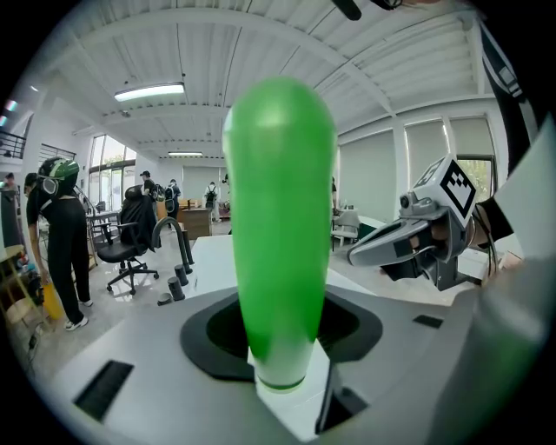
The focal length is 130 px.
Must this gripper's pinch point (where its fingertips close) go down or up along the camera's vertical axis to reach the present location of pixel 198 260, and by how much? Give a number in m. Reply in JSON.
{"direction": "down", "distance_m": 0.183}

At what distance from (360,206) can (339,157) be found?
4.882 ft

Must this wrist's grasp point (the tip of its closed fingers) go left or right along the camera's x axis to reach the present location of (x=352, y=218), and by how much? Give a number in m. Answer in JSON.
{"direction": "right", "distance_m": 1.282}

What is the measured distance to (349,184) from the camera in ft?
10.142

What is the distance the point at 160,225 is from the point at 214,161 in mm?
5105

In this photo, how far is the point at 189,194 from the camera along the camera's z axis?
14.244ft

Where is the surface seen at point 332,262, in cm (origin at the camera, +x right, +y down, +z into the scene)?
(87.2, 66.6, 199.8)

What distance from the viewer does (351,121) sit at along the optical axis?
241.2 centimetres

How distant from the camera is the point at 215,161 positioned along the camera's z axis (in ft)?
14.528

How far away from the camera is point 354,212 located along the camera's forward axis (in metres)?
2.168

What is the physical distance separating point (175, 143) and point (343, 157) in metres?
5.177

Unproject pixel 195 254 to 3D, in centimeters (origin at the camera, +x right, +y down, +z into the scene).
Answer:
(-55.2, 22.0, 77.5)

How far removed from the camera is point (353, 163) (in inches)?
114.48

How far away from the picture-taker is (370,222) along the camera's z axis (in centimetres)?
203.7

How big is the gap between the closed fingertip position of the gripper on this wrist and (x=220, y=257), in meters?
0.802

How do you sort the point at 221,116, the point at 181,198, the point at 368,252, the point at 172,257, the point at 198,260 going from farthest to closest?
the point at 181,198 → the point at 221,116 → the point at 172,257 → the point at 198,260 → the point at 368,252

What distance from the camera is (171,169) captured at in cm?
407.0

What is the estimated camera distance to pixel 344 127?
8.717 feet

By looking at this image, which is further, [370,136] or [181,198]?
[181,198]

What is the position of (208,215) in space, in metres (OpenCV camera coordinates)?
(-1.292, -0.114, 2.221)

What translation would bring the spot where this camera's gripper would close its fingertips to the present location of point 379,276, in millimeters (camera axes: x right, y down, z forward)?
(1460, 761, 1447)

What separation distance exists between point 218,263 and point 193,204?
2435mm

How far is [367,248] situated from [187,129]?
4385mm

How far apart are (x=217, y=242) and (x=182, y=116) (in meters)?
3.265

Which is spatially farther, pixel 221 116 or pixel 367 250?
pixel 221 116

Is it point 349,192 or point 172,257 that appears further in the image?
point 349,192

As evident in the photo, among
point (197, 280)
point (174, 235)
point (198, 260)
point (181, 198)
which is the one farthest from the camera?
point (181, 198)
